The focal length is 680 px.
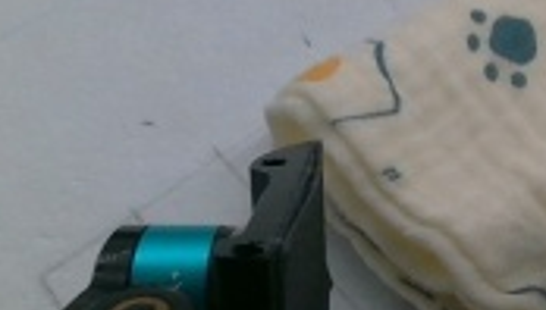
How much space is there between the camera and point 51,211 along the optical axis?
13.6 cm

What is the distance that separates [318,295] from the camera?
0.285 ft

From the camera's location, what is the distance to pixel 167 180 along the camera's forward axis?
0.452 feet

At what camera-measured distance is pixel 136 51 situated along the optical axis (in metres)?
0.156

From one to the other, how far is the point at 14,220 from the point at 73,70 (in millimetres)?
36

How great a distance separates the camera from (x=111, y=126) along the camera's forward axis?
0.146 metres

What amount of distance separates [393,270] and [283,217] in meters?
0.044

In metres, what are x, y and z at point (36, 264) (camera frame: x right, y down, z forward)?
(-0.042, 0.020, 0.131)

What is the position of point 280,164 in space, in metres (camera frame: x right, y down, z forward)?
(0.001, 0.001, 0.091)

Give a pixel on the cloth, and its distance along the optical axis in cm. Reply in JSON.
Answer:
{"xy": [472, 245], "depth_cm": 9.1}

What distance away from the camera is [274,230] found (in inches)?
2.92

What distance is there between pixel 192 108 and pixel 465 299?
7.5 cm

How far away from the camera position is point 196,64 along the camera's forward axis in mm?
153

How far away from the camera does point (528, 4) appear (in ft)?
0.372

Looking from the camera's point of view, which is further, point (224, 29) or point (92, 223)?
point (224, 29)

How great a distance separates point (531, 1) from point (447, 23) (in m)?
0.019

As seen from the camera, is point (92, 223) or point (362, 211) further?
point (92, 223)
